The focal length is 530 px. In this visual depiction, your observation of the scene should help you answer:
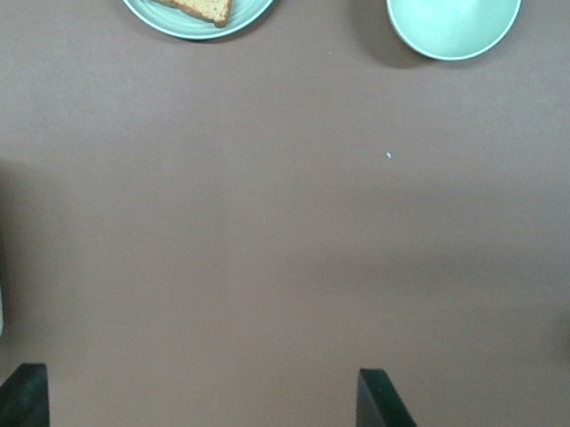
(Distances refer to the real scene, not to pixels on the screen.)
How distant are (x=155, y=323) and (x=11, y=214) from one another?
0.215 m

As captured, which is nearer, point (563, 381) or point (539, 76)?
point (539, 76)

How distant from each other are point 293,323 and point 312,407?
0.111 m

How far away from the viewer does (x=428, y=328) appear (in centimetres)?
65.0

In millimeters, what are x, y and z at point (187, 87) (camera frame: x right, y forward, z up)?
(-110, 586, 143)

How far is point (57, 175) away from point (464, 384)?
549 mm

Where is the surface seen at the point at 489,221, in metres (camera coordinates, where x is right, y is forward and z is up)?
(0.236, 0.634, -0.009)

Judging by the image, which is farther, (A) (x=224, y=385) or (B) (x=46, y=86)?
(A) (x=224, y=385)

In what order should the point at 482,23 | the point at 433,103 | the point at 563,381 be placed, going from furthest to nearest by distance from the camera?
the point at 563,381 > the point at 433,103 > the point at 482,23

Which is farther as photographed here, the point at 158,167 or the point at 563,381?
the point at 563,381

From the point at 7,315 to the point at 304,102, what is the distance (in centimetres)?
43.8

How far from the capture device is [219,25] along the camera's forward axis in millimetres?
560

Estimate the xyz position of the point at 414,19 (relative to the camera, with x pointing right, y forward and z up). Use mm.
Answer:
(140, 577, 211)

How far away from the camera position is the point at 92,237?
23.86 inches

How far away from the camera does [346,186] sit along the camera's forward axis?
2.023 ft

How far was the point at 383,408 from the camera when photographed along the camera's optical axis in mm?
130

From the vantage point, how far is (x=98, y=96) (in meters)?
0.580

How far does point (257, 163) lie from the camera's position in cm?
60.5

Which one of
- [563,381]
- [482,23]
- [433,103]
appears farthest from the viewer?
[563,381]

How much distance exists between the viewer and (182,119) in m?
0.591

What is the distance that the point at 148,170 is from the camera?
1.961 feet

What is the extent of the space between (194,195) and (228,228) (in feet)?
0.180

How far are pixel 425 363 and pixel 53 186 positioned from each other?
1.616 ft
